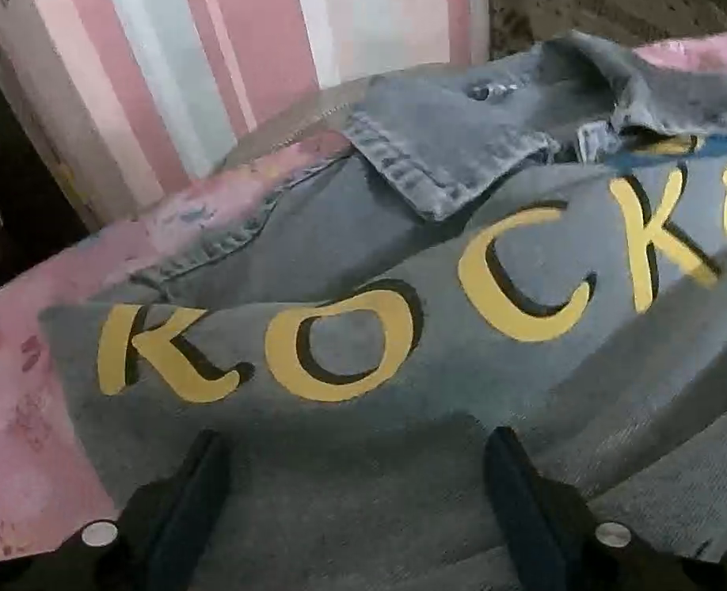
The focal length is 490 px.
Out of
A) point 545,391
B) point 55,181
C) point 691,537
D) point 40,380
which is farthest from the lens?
point 55,181

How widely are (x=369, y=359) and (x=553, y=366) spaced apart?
48 mm

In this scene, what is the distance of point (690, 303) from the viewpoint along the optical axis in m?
0.123

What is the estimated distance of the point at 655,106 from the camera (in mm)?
179

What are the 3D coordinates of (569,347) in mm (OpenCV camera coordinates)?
(54, 13, 120)

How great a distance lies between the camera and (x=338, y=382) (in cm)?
11.3

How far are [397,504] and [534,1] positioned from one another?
773 millimetres

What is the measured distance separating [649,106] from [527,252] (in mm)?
120

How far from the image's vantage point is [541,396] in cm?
11.6

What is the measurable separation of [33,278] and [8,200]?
17.1 cm

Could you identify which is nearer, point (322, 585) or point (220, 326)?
point (322, 585)

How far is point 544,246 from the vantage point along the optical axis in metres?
0.129

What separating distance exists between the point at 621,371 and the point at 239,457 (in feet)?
0.327

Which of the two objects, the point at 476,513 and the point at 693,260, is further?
the point at 693,260

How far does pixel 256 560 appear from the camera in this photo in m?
0.100

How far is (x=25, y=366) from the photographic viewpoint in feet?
0.622

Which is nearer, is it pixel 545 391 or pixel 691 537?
pixel 691 537

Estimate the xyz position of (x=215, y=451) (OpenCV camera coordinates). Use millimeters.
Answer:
(-33, 34, 102)

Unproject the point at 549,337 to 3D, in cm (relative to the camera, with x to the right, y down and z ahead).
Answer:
(4.8, 1.1, 12.0)

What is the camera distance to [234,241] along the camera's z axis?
0.184 meters

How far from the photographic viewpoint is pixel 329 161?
211mm

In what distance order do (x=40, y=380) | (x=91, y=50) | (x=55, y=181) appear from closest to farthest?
(x=40, y=380)
(x=55, y=181)
(x=91, y=50)

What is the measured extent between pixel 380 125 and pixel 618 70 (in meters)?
0.128
